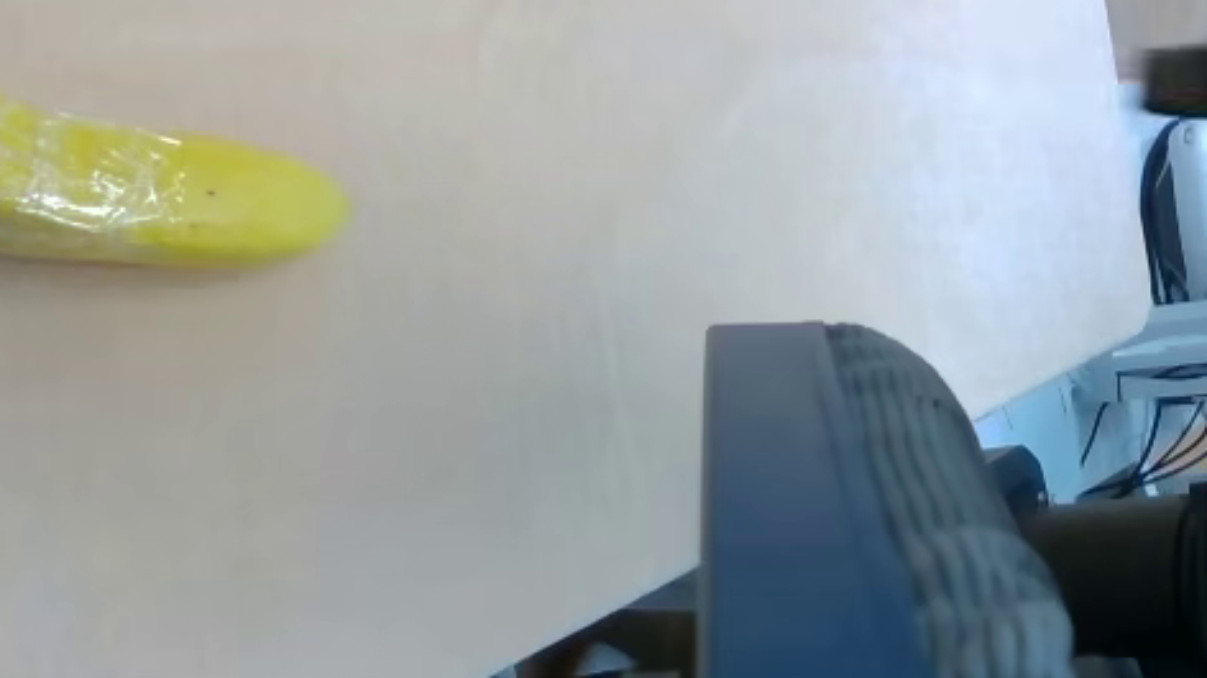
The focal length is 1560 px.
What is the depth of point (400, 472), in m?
0.445
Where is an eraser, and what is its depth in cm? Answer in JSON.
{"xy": [837, 643], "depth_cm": 9.2}
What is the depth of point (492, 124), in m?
0.481
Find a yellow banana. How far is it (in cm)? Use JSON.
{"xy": [147, 208], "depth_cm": 36.7}
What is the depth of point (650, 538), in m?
0.525
